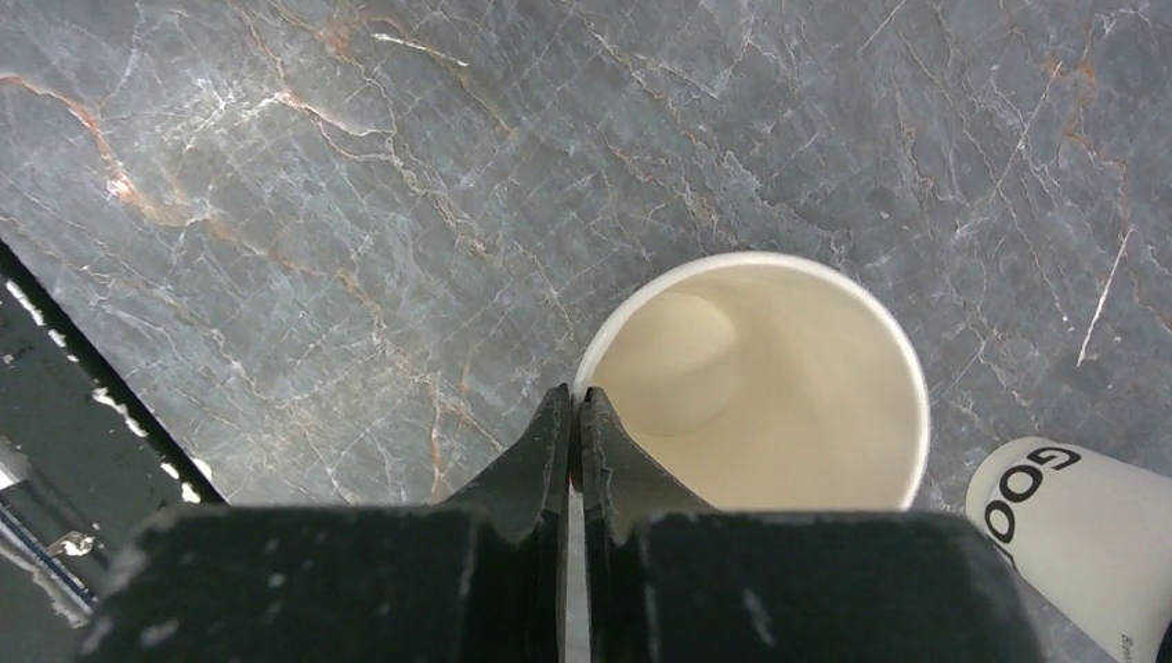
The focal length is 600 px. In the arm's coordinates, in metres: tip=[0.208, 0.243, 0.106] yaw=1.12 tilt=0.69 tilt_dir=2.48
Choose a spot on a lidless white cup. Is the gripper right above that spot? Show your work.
Lidless white cup: at (774, 387)
Where the gripper would land: (537, 322)
Gap right in the picture ≈ 0.074 m
Gap up in the picture ≈ -0.013 m
Picture right, in the arm's axes = (cos(yaw), sin(yaw)) = (cos(1.12), sin(1.12)) = (0.436, 0.900)
Picture up, in the arm's axes = (-sin(yaw), cos(yaw)) = (-0.900, 0.436)
Move = gap right * picture right + gap up * picture up = 0.074 * (0.436, 0.900) + (-0.013) * (-0.900, 0.436) = (0.044, 0.061) m
Target = tip + move = (0.208, 0.243) + (0.044, 0.061) = (0.252, 0.304) m
Distance to move = sqrt(0.044^2 + 0.061^2) = 0.075 m
Lined up (within 0.02 m)? 0.075 >= 0.02, so no
